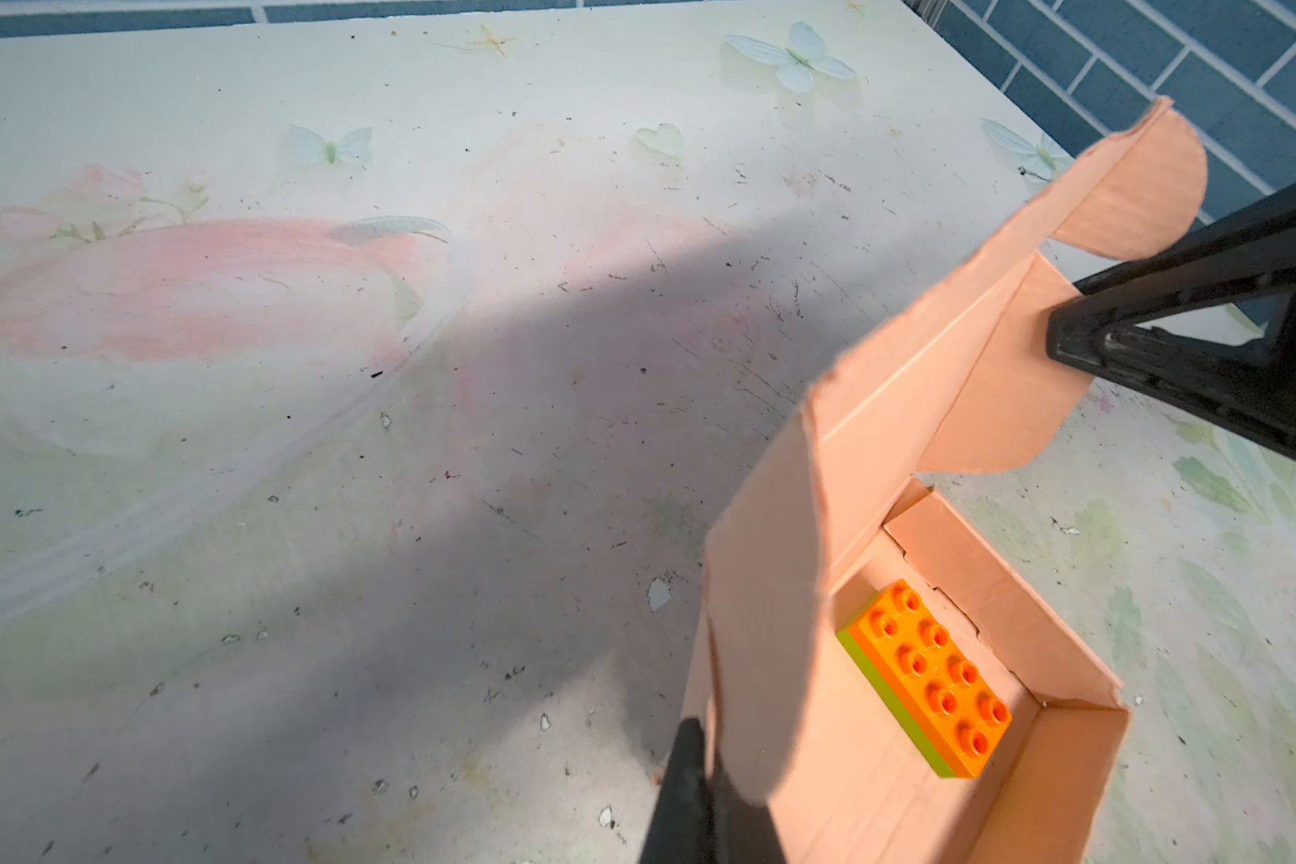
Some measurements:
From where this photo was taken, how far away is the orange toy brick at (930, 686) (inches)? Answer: 8.3 in.
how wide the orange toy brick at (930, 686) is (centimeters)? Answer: 3.6 cm.
